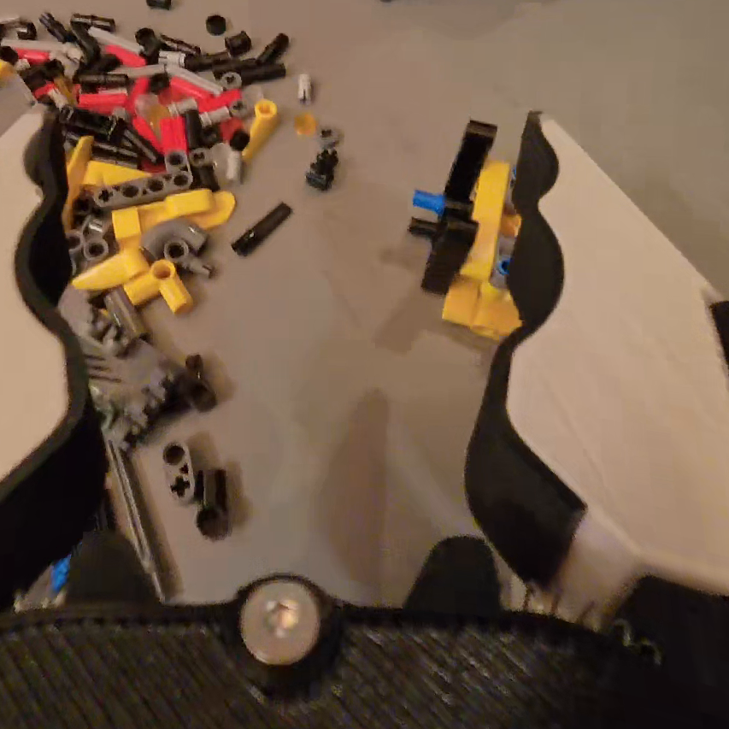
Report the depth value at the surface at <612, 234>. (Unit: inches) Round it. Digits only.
4
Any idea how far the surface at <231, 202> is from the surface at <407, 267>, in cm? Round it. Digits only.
6
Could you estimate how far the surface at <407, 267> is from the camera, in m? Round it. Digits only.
0.22
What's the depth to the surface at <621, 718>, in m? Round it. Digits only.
0.06
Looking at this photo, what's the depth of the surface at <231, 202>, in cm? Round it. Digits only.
21
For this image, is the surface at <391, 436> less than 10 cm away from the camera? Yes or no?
No
